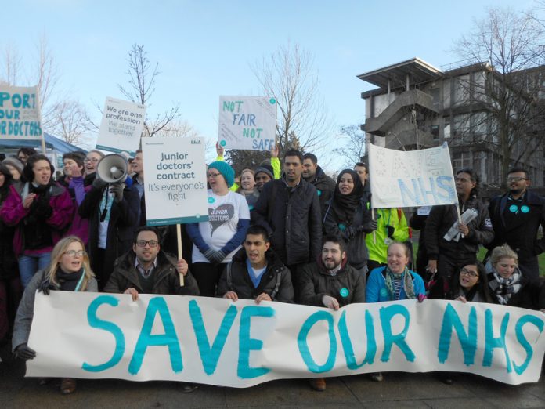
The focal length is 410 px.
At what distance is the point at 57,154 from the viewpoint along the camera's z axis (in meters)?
10.9

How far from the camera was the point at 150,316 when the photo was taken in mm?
3432

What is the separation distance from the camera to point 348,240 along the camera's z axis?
15.2ft

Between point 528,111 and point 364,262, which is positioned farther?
point 528,111

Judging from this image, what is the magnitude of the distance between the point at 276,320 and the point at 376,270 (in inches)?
49.9

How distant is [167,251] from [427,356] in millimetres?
2794

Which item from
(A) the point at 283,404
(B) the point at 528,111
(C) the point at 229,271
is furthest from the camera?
(B) the point at 528,111

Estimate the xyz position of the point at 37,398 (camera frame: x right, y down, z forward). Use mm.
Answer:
(-1808, 1494, 3189)

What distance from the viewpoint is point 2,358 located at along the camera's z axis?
4.01 m

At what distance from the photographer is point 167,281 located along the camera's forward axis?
3754mm

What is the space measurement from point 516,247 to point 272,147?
11.8 ft

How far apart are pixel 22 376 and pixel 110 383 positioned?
84 cm

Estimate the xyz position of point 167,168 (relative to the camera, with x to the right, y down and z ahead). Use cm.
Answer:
(-93, -32, 369)

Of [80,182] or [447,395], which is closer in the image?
[447,395]

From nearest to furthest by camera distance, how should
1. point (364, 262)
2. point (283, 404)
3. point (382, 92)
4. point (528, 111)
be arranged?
1. point (283, 404)
2. point (364, 262)
3. point (528, 111)
4. point (382, 92)

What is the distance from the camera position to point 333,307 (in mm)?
3557

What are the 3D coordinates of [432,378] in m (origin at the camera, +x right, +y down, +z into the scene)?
(1.47, 1.59, 3.80)

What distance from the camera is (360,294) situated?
395cm

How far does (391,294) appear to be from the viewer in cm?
399

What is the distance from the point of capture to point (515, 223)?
492 cm

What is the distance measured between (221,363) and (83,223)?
2182 mm

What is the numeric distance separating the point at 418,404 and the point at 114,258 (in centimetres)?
302

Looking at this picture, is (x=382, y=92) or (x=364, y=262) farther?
(x=382, y=92)
